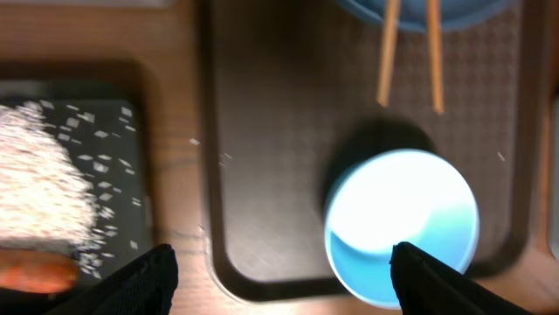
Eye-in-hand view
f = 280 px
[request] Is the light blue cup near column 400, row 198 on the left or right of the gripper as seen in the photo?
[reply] right
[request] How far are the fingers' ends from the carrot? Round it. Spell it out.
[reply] twenty-two centimetres
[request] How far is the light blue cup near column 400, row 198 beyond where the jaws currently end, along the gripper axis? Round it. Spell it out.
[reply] fourteen centimetres
